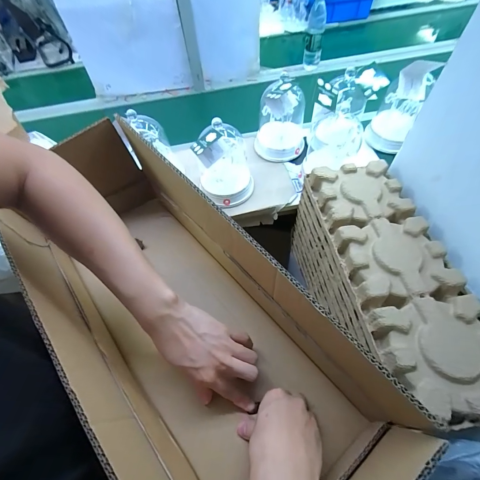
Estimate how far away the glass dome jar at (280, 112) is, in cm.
74.9
